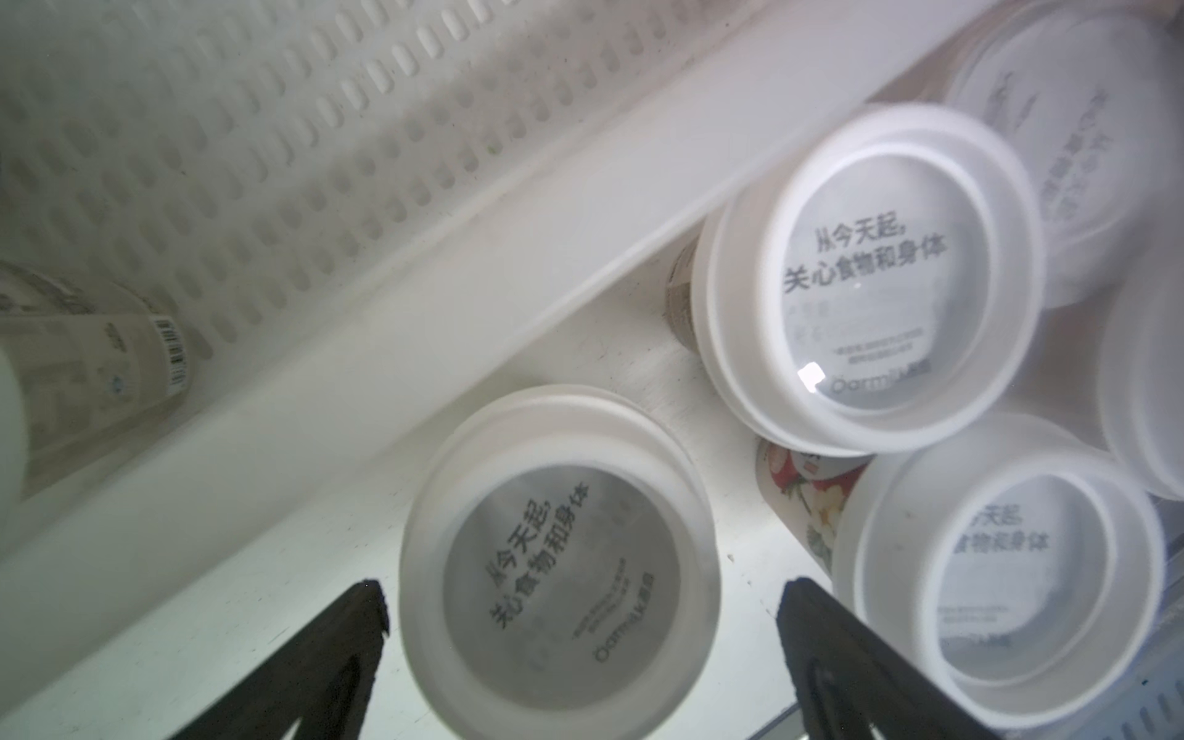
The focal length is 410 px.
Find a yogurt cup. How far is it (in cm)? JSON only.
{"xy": [561, 566], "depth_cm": 9.4}
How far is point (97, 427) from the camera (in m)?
0.10
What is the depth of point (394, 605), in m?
0.16
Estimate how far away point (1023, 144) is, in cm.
10.5
